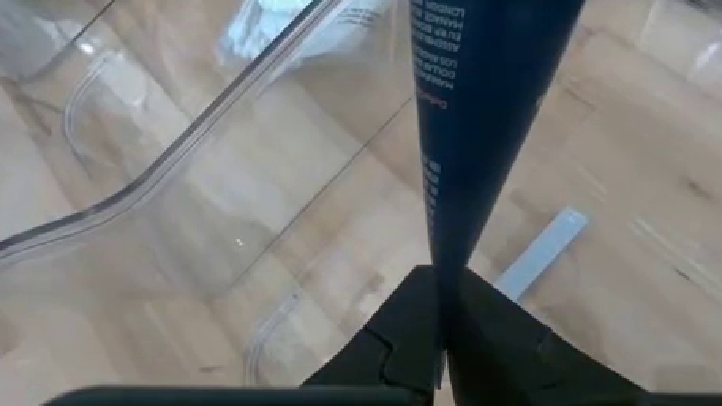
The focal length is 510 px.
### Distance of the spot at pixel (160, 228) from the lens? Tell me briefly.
Somewhere near 9.2 inches.

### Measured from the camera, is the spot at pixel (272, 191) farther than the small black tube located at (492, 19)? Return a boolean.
true

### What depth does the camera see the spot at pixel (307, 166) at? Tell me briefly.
Approximately 8.5 inches.

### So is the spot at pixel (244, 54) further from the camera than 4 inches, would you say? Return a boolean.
true

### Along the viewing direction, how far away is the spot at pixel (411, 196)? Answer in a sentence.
Its depth is about 7.8 inches.

